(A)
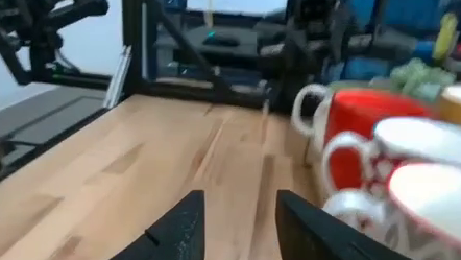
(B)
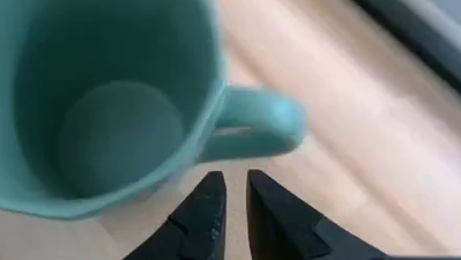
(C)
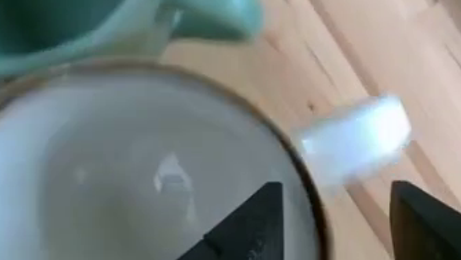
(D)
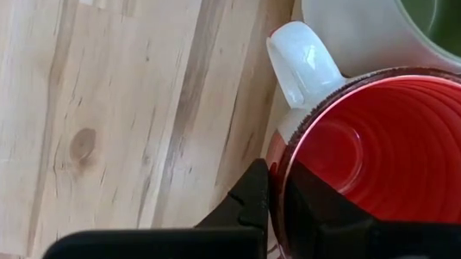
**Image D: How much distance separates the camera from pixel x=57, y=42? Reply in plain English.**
Its depth is about 0.217m.

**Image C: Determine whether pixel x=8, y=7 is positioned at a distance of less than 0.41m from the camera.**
yes

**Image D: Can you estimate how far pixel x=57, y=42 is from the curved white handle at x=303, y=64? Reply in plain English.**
Close to 0.200m.

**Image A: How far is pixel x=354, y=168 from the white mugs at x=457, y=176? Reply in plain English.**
Just about 0.083m.

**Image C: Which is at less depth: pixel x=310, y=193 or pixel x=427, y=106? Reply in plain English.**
Pixel x=310, y=193 is closer to the camera.

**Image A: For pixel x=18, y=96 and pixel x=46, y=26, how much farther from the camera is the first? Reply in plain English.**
Looks like 2.288m.

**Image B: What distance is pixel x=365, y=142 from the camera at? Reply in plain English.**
Approximately 0.256m.

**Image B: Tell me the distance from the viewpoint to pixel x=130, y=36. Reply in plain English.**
0.144m, roughly.

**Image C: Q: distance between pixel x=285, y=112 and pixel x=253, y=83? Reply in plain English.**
Somewhere around 0.025m.

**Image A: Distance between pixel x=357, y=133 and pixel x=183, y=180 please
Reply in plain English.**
approx 0.239m

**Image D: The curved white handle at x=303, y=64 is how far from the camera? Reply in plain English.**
0.099m or so.

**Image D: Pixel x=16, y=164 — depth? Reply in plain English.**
0.228m.

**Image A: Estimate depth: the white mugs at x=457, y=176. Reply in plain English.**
0.191m or so.

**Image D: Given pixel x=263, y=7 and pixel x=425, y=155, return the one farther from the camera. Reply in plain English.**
I'd go with pixel x=263, y=7.

